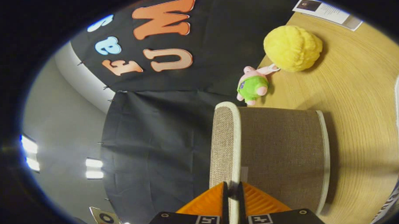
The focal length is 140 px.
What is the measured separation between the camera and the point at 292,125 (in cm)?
14.4

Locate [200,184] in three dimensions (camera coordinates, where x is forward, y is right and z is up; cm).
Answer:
(87.2, -1.3, -56.2)

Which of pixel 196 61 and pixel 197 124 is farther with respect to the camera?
pixel 197 124

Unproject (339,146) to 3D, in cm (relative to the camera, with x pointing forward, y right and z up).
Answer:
(12.4, 19.2, -4.8)

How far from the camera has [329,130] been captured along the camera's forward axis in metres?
0.15

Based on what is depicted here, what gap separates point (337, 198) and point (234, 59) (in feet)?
2.88

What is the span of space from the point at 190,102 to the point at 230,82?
0.35 m

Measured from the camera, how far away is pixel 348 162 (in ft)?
0.32

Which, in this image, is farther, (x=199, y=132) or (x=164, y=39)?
(x=199, y=132)

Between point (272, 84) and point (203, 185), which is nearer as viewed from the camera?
point (272, 84)

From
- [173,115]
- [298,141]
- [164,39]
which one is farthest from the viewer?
[173,115]

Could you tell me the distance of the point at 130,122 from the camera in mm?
1065

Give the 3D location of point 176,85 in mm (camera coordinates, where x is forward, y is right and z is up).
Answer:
(1121, -183, 244)

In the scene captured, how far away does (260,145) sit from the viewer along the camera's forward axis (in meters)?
0.14

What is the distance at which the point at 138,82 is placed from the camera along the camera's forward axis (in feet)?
3.52

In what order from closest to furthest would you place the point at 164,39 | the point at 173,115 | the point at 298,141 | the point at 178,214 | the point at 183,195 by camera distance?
the point at 178,214 → the point at 298,141 → the point at 164,39 → the point at 183,195 → the point at 173,115

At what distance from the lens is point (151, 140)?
3.304ft

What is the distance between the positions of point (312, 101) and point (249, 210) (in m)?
0.26

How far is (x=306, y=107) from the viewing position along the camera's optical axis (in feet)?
0.76

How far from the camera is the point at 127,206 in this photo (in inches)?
31.04

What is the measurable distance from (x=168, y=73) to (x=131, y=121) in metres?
0.50

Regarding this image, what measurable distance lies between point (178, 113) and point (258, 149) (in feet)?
3.21

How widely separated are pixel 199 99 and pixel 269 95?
73.4cm
